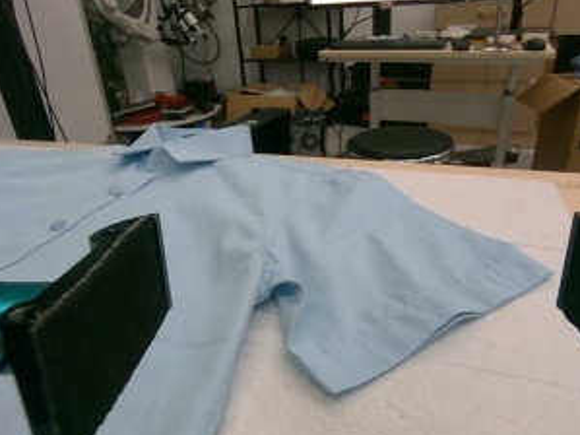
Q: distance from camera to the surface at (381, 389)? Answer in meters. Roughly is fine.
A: about 0.19 meters
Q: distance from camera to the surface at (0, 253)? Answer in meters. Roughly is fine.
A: about 0.33 meters
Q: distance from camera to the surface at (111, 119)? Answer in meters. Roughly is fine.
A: about 2.78 meters
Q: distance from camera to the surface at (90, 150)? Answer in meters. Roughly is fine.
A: about 0.57 meters
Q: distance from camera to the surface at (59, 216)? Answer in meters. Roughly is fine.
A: about 0.38 meters
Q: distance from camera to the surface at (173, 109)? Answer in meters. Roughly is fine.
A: about 2.97 meters
